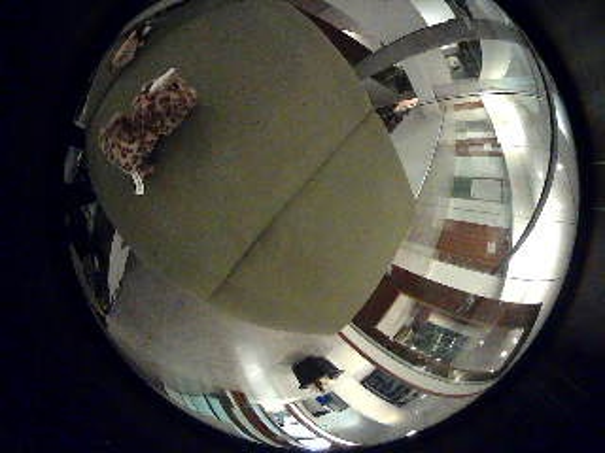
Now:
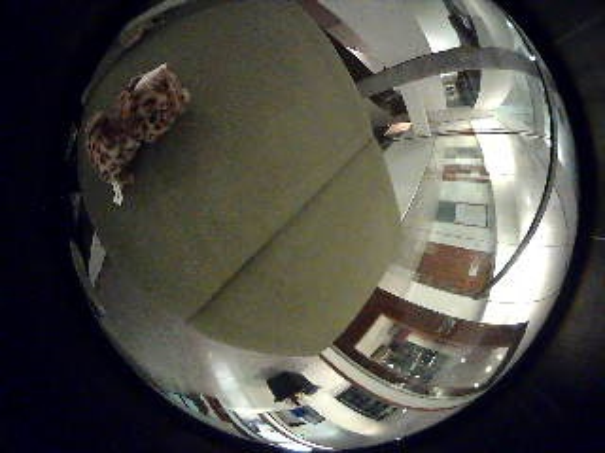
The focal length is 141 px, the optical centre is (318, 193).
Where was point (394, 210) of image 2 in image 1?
[405, 187]
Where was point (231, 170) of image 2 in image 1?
[239, 153]
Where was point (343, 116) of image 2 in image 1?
[338, 93]
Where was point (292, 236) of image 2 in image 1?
[300, 210]
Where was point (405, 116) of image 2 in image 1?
[410, 92]
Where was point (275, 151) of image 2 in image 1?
[276, 132]
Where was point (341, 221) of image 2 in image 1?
[348, 194]
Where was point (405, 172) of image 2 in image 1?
[416, 149]
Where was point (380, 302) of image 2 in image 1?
[400, 281]
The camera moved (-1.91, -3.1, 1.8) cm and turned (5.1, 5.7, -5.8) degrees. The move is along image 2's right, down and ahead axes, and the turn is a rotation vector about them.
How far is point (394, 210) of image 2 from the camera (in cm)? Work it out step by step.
Same point in image 1: (405, 187)
Lens distortion: too large to triangulate
Estimated depth ≈ 56.2 cm
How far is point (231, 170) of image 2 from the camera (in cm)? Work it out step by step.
Same point in image 1: (239, 153)
Lens distortion: too large to triangulate
Estimated depth ≈ 20.0 cm
